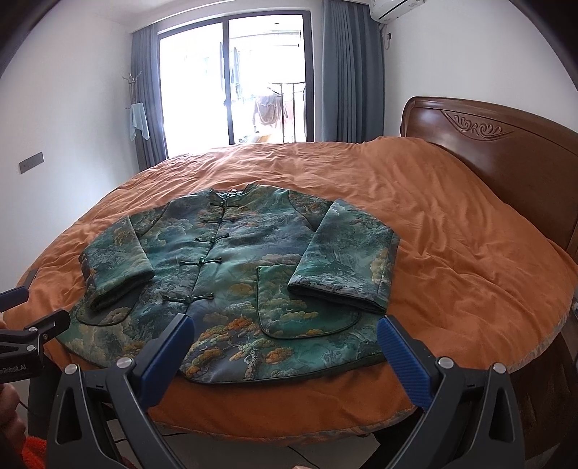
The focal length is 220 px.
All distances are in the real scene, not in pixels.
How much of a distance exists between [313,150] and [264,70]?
6.424ft

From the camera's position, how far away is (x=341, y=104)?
2132 millimetres

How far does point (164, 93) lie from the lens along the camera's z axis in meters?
2.185

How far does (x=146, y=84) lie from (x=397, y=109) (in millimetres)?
2983

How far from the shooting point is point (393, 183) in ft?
2.687

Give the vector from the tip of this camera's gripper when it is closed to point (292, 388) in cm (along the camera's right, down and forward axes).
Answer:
(0.9, 11.3, 7.7)

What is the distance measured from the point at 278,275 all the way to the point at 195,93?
122.75 inches

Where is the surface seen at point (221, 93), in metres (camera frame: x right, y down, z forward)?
(-0.811, -2.047, 2.320)

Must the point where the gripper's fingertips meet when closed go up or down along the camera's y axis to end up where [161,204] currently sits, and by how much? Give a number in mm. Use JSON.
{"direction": "up", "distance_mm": 195}

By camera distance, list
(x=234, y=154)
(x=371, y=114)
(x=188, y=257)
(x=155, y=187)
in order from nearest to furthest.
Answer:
(x=188, y=257) → (x=155, y=187) → (x=234, y=154) → (x=371, y=114)

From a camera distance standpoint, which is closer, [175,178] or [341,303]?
[341,303]

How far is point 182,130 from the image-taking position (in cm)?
256.1

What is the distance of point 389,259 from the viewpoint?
1.184 feet

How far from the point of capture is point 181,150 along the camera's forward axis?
8.931 ft

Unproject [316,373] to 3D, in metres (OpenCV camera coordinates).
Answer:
(0.036, 0.133, 0.213)

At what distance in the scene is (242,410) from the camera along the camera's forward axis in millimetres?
189

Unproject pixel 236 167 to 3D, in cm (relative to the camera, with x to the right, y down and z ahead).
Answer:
(-22.7, -39.9, 101.7)

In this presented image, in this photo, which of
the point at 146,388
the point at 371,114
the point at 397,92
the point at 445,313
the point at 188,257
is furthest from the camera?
the point at 371,114

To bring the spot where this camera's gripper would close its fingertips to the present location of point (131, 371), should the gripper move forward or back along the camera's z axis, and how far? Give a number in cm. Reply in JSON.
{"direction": "back", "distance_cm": 7.1}

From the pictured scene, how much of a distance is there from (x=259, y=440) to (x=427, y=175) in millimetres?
1071

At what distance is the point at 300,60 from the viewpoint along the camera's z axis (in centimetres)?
211.4

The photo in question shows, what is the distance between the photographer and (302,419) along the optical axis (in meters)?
0.183

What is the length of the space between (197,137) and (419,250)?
3099 millimetres

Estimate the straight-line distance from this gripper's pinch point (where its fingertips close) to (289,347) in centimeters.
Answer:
13.8

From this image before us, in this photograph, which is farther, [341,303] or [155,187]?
[155,187]

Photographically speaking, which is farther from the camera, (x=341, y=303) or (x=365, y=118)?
(x=365, y=118)

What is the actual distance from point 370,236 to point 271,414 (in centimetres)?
36.7
